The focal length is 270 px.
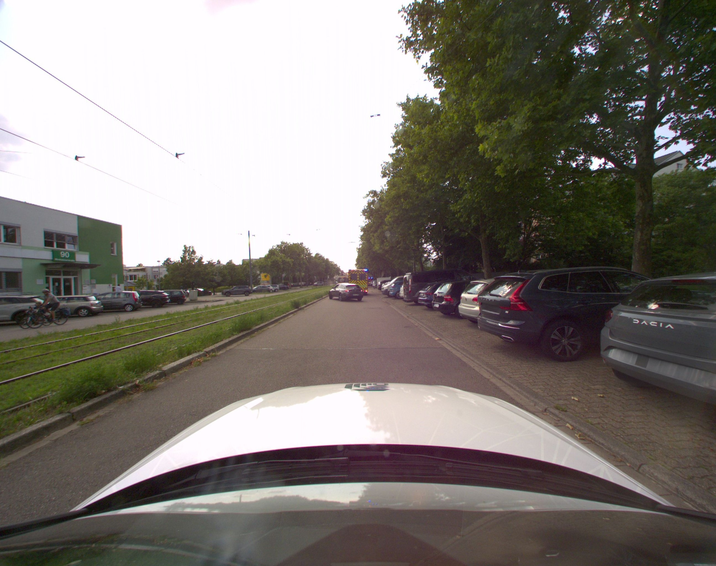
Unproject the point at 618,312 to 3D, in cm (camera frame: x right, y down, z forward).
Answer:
(316, 38, 331)

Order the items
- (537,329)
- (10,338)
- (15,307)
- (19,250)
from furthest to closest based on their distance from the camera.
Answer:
(19,250)
(15,307)
(10,338)
(537,329)

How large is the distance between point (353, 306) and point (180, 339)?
1044 cm

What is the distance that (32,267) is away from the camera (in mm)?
24010

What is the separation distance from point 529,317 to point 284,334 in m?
6.25

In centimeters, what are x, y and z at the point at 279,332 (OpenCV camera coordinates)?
(-258, 156, 825)

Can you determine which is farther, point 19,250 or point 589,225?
point 19,250

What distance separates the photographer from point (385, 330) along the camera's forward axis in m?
8.55

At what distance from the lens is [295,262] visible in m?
73.5

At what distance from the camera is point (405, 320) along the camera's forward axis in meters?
10.6

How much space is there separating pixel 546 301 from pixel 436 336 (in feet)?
10.5

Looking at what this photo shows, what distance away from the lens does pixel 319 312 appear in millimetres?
13604

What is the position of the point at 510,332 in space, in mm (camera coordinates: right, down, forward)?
(2718, 920, 4932)

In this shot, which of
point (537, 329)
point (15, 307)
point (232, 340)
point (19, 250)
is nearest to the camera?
point (537, 329)

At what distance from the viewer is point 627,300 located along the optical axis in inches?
131

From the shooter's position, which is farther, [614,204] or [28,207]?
[28,207]

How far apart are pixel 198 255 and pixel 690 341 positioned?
50395mm

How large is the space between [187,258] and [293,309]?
124 ft

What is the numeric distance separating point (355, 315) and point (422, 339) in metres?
5.55

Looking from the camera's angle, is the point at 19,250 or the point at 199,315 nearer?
the point at 199,315

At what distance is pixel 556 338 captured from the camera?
4887mm

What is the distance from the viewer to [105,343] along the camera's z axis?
23.8ft

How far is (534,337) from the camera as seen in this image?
4.86 metres
